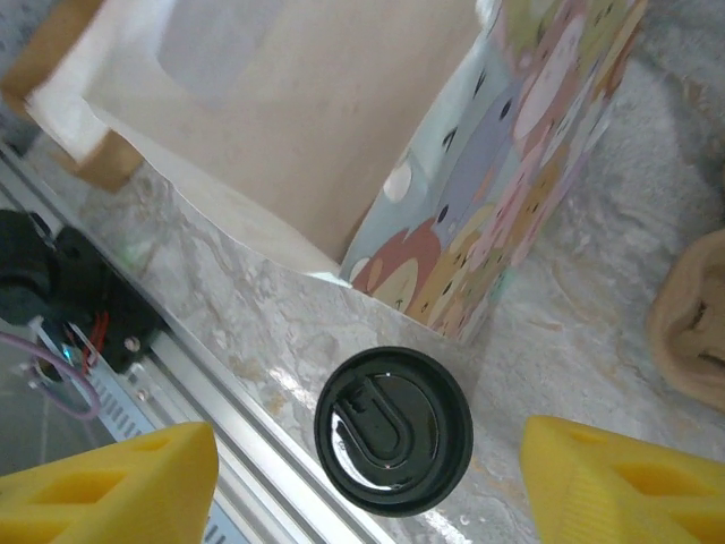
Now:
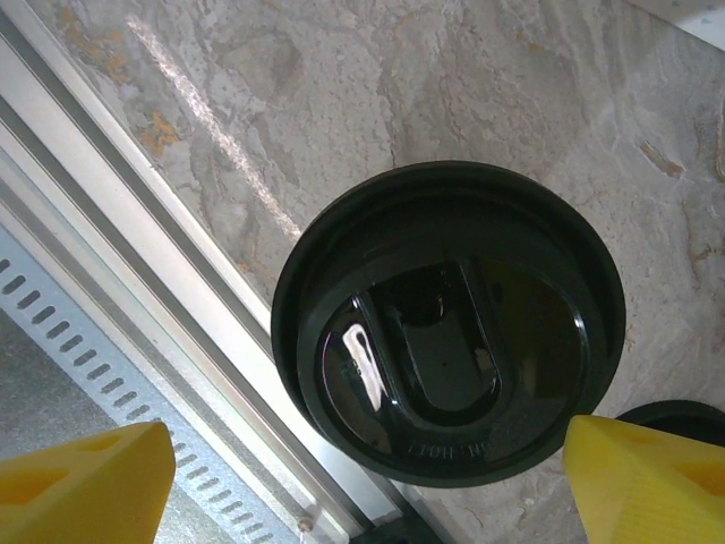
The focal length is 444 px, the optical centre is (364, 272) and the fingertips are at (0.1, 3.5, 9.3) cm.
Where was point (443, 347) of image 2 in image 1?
[374, 418]
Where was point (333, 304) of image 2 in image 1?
[327, 409]
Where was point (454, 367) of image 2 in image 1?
[381, 428]
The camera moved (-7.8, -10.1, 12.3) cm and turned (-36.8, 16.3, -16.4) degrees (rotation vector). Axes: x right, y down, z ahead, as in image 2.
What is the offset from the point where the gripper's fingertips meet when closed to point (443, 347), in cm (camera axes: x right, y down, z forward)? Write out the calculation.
Same point in image 1: (374, 418)
Lens distortion: small
Without the rotation = (374, 418) rotated by (36.8, -16.3, 16.4) degrees = (241, 101)
Parallax in y = 101 - 347 = -246 px
Pixels from centre = 101 - 272 = -171 px
Depth = (focal length · move down - pixels from centre · move ahead) / parallax = (444 · (-10.1) - (-171) · 12.3) / (-246) = (-4484.4 - (-2103.3)) / (-246) = -2381.1 / (-246) = 9.7 cm
Right of the camera = (x - centre x) · depth / focal length = (443 - 364) · 9.7 / 444 = 1.7 cm
Down from the camera = (y - centre y) · depth / focal length = (347 - 272) · 9.7 / 444 = 1.6 cm
From the fingertips = (right, down, depth) - fingertips = (1.7, 1.6, 9.7) - (0.1, 3.5, 9.3) = (1.6, -1.9, 0.4) cm
Between the fingers? maybe
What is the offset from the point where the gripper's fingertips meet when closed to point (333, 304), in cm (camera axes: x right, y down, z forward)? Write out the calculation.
Same point in image 1: (327, 409)
Lens distortion: small
Without the rotation = (327, 409) rotated by (36.8, -16.3, 16.4) degrees = (190, 76)
Parallax in y = 76 - 304 = -228 px
Pixels from centre = 76 - 272 = -196 px
Depth = (focal length · move down - pixels from centre · move ahead) / parallax = (444 · (-10.1) - (-196) · 12.3) / (-228) = (-4484.4 - (-2410.8)) / (-228) = -2073.6 / (-228) = 9.1 cm
Right of the camera = (x - centre x) · depth / focal length = (333 - 364) · 9.1 / 444 = -0.6 cm
Down from the camera = (y - centre y) · depth / focal length = (304 - 272) · 9.1 / 444 = 0.7 cm
From the fingertips = (right, down, depth) - fingertips = (-0.6, 0.7, 9.1) - (0.1, 3.5, 9.3) = (-0.7, -2.8, -0.2) cm
Between the fingers? no
